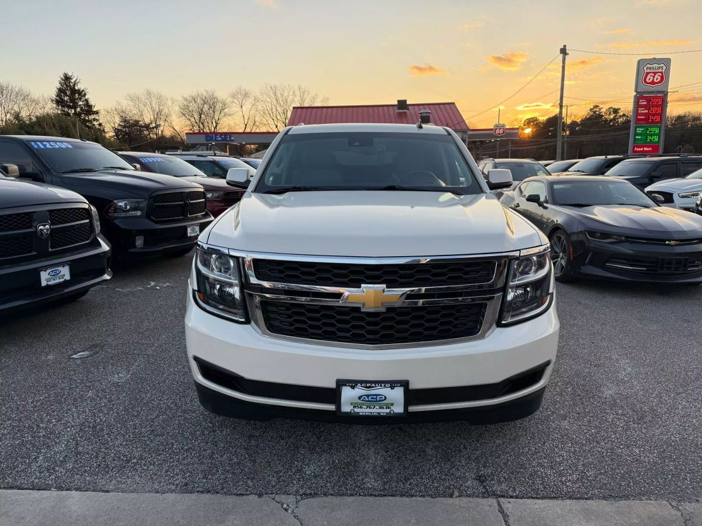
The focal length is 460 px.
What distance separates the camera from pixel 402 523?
1.97m

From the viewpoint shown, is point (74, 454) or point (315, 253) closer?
point (315, 253)

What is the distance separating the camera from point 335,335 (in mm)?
2086

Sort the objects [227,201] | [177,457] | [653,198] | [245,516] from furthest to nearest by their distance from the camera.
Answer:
1. [227,201]
2. [653,198]
3. [177,457]
4. [245,516]

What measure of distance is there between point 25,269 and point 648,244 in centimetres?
636

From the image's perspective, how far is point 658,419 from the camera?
2.78 metres

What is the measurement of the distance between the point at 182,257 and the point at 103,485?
5.79 metres

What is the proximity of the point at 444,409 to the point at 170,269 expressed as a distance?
554cm

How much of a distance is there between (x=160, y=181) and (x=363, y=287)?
17.4 feet

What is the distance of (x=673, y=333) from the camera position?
4.27 m

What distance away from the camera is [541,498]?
213cm

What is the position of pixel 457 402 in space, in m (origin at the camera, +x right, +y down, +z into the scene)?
(0.48, 0.64, 2.07)

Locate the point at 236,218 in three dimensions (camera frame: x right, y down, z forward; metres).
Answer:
(-0.64, -0.25, 2.54)

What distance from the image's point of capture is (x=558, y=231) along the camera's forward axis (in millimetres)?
6359

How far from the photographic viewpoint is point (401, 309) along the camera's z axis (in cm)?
204

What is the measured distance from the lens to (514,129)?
1291 inches

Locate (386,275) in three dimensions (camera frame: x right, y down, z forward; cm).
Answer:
(16, 5, 201)

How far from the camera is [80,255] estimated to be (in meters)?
4.16

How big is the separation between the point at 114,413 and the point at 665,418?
338 cm

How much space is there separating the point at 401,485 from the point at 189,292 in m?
1.45

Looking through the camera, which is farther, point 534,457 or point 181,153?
point 181,153

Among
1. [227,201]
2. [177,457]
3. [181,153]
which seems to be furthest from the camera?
[181,153]

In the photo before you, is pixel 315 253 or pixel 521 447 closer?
pixel 315 253
